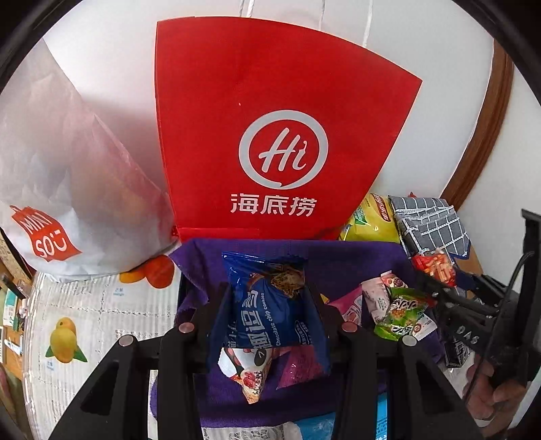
In this picture, how far from the camera is pixel (428, 124) in cm? Digits only.
Answer: 28.8
Give the depth of pixel (308, 366) relative to the camera. I need it in cm. Digits only.
Answer: 16.7
How far does pixel (216, 386) lie from the point of view of this shot in cm? Digits only.
Answer: 16.5
distance camera pixel (265, 161)
I need it in cm. Digits only.
Answer: 18.5
How far off is pixel (276, 206) from whoever took this picture in cm? Digits only.
Answer: 23.0
If I drew a straight line from pixel (131, 107) to pixel (156, 141), how long would it be in cm? Digits only.
Answer: 6.8
Depth of pixel (156, 141) from the viewer in cm? Digits only.
Answer: 24.4
Estimate how far pixel (308, 366) lies from pixel (276, 206) in the physical scene. I need it in cm. Digits only.
Answer: 17.1
